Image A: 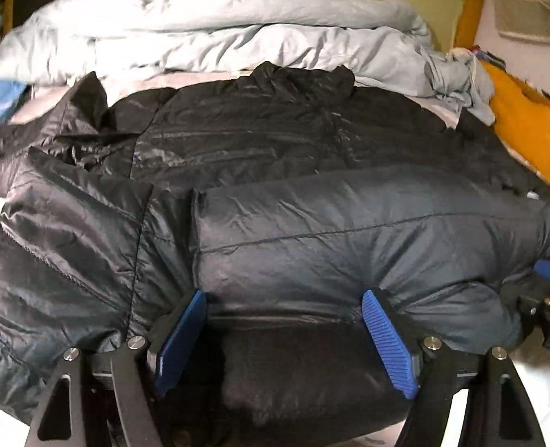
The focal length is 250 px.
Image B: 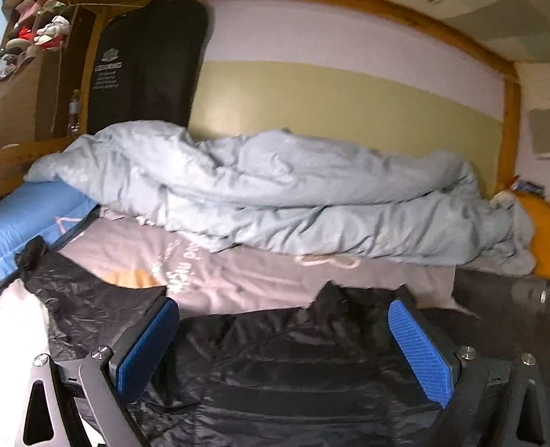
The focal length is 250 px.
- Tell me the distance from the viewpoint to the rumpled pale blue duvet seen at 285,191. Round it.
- 22 in.
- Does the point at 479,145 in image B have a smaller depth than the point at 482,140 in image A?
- No.
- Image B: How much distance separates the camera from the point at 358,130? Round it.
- 35 in.
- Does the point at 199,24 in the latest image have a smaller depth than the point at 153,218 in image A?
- No.
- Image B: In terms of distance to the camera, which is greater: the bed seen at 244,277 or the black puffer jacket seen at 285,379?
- The bed.
